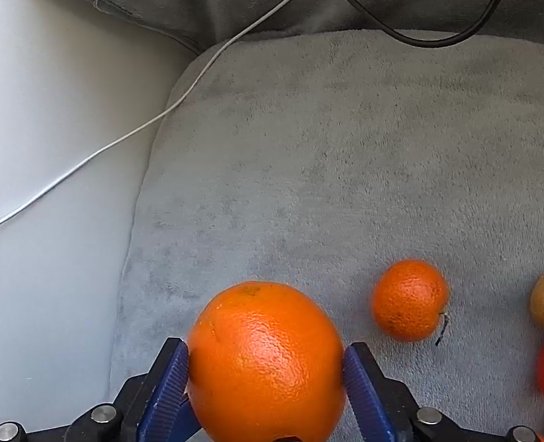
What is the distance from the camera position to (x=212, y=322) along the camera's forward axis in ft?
0.398

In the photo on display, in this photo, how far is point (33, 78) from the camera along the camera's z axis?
193 millimetres

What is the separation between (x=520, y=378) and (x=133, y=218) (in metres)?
0.305

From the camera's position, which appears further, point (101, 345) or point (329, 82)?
point (101, 345)

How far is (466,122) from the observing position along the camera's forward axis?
153 mm

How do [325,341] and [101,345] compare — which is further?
[101,345]

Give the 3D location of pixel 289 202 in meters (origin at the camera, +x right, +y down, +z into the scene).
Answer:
(0.010, -0.011, 0.202)

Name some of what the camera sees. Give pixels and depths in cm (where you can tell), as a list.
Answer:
- white cable [81, 164]
- small mandarin [409, 308]: 12.9 cm

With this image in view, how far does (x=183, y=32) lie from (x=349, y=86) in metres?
0.166

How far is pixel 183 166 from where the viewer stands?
0.257m

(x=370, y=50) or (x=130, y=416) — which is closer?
(x=130, y=416)

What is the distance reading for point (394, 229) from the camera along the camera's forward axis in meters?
0.166

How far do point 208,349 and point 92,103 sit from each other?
22.5cm

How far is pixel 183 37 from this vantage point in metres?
0.274

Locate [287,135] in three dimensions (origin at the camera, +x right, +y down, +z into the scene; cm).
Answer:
(1.0, -5.3, 21.0)

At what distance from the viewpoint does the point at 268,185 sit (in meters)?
0.212

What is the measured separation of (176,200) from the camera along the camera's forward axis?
25.4 centimetres

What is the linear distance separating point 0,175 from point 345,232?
236 mm
